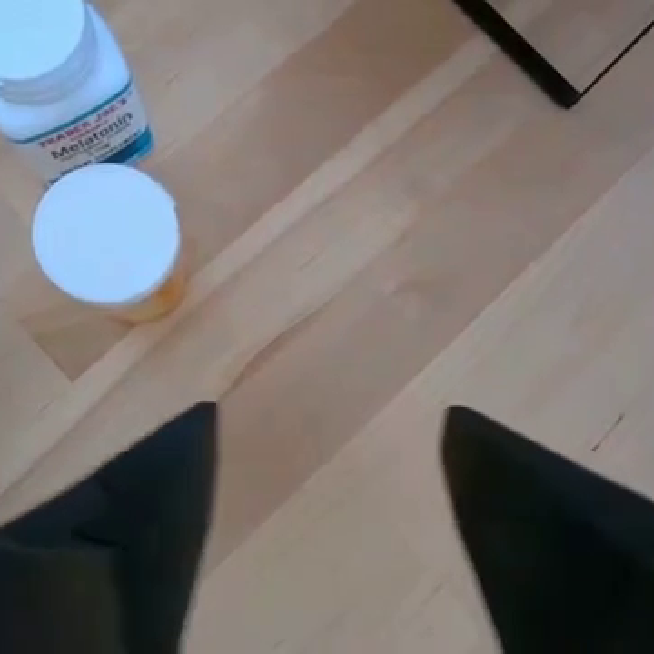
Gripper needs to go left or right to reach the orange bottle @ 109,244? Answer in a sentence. The lateral correction needed for the orange bottle @ 109,244 is to the left.
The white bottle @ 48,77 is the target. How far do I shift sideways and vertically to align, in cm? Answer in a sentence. Getting the TCP in line with the white bottle @ 48,77 takes 7.9 cm to the left and 6.7 cm up.
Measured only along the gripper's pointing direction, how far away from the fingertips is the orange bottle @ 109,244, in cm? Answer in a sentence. Ignoring sideways offset, the orange bottle @ 109,244 is ahead of the fingertips along the gripper's axis by 8.2 cm.
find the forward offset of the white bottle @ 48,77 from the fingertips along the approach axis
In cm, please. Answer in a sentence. Looking down the gripper's axis, the fingertips are behind the white bottle @ 48,77 by 9.2 cm.
